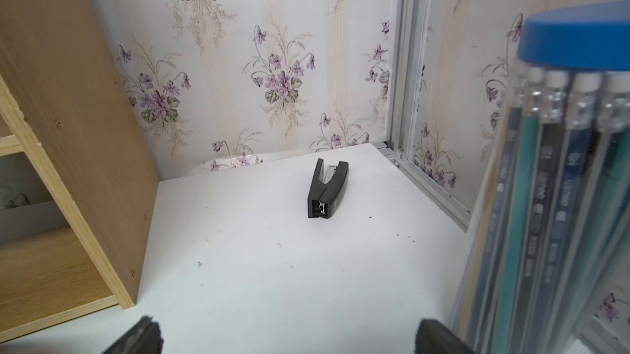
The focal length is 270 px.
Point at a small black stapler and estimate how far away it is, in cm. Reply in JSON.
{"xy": [329, 176], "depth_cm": 38.9}
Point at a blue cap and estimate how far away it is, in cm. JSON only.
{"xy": [574, 36], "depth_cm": 10.0}
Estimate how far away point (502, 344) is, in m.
0.17
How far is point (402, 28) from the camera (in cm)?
46.1
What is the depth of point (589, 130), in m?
0.11
